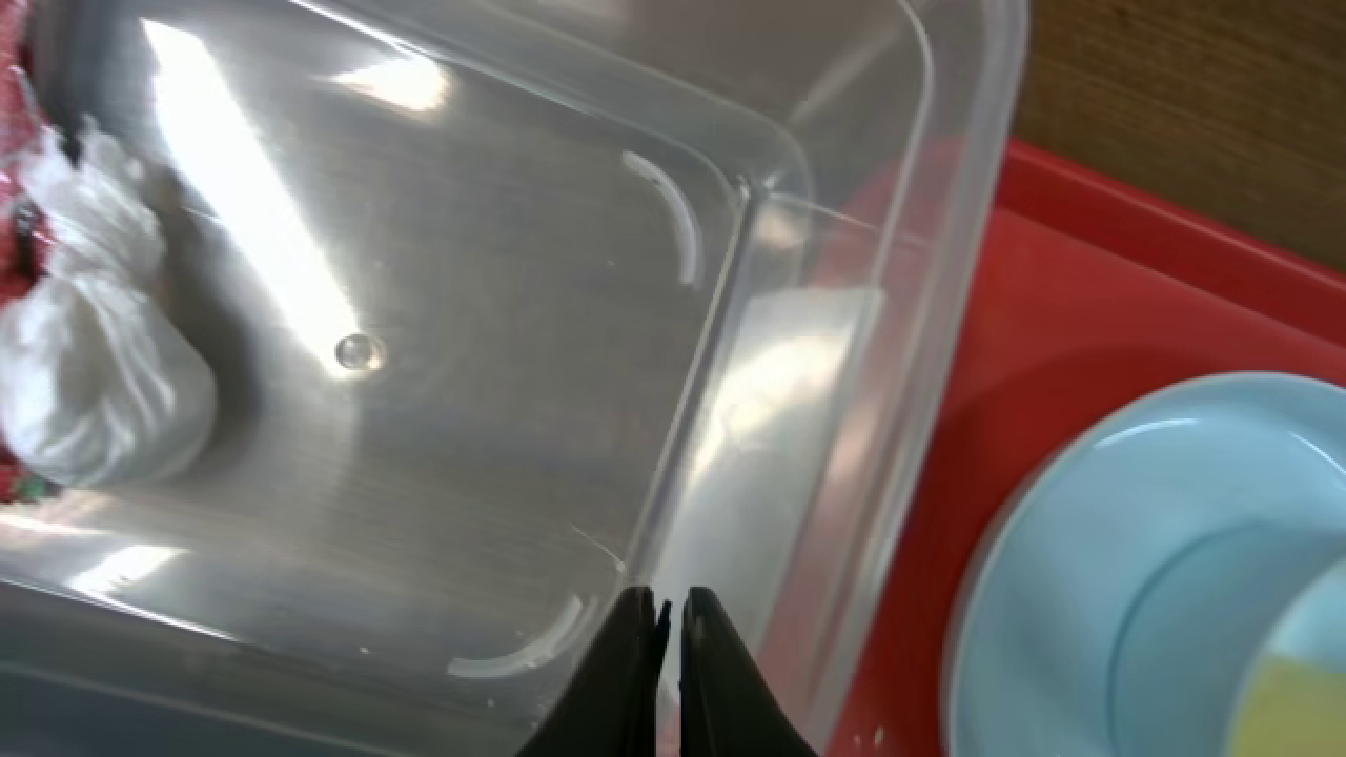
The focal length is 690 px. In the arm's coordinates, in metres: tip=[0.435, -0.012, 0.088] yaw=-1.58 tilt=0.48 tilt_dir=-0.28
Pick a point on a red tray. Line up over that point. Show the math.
Red tray: at (1132, 301)
Where the gripper would land: (624, 503)
Error right in the image ~ 0.156 m
Error up in the image ~ 0.060 m
Image right, in the arm's axes = (cos(yaw), sin(yaw)) = (cos(-1.58), sin(-1.58)) = (-0.009, -1.000)
Image up, in the arm's axes = (-sin(yaw), cos(yaw)) = (1.000, -0.009)
Move = error right * image right + error up * image up = 0.156 * (-0.009, -1.000) + 0.060 * (1.000, -0.009) = (0.059, -0.157) m
Goal = tip + move = (0.435, -0.012) + (0.059, -0.157) = (0.494, -0.169) m
Distance to move = sqrt(0.059**2 + (-0.157)**2) = 0.168 m
Already lined up (within 0.02 m)? 0.168 >= 0.02, so no
